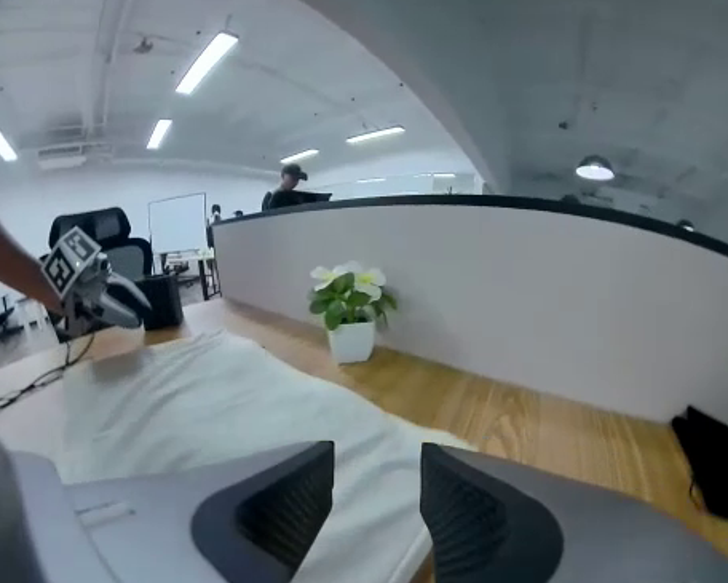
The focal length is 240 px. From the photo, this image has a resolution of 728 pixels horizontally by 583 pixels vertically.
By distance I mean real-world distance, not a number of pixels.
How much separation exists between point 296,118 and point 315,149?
0.884 m

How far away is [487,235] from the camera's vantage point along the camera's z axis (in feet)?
0.936

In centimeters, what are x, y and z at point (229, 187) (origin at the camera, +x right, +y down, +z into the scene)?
(-316.2, -250.1, 525.1)

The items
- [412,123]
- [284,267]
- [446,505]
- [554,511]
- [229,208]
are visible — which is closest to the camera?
[554,511]

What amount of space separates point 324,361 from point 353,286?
0.432 feet

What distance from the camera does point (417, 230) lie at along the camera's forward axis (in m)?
0.341

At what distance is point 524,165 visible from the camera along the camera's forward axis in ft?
13.139

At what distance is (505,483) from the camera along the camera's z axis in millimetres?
55

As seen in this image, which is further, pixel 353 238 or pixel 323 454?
pixel 353 238

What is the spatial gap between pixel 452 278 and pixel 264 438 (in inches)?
11.67

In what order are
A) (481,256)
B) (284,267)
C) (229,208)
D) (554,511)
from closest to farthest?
(554,511) < (481,256) < (284,267) < (229,208)

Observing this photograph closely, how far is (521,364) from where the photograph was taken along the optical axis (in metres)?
0.279

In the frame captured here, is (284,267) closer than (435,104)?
Yes

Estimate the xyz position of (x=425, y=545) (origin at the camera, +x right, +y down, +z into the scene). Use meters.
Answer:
(0.038, 0.163, 0.102)

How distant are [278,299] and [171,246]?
4274mm

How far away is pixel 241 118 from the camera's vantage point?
411.2 centimetres

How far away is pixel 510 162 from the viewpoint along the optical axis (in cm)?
415.0

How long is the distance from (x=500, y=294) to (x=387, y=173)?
17.533 feet

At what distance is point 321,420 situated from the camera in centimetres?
22.4

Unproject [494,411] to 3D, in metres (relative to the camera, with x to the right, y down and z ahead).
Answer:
(0.152, 0.137, 0.236)

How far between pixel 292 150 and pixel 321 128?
0.964m

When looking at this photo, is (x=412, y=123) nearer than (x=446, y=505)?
No

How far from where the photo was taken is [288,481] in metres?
0.067
